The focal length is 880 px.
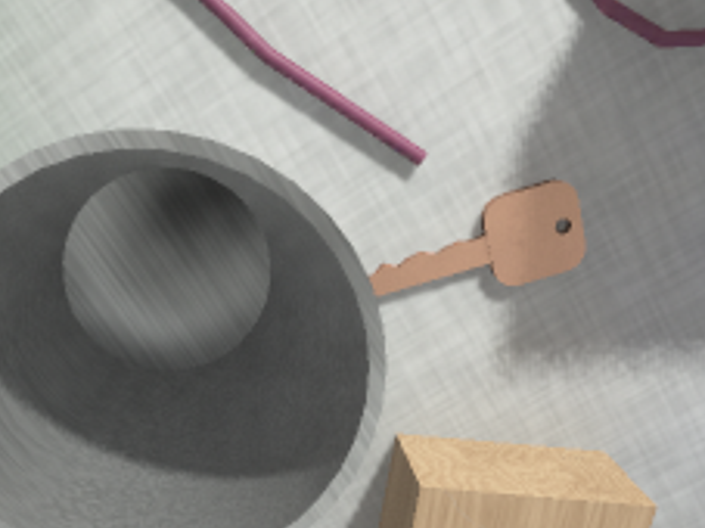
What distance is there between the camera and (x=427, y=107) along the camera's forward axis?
227mm

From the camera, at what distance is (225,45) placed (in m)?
0.22

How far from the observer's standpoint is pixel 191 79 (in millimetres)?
217

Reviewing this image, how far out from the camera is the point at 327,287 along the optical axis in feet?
0.56

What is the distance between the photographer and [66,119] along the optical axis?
0.21 m

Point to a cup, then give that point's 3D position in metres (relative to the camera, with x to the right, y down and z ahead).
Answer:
(144, 358), at (-0.055, 0.024, 0.227)

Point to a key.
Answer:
(504, 240)

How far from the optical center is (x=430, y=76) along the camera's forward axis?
0.741 ft

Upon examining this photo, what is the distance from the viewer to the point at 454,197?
0.766 feet
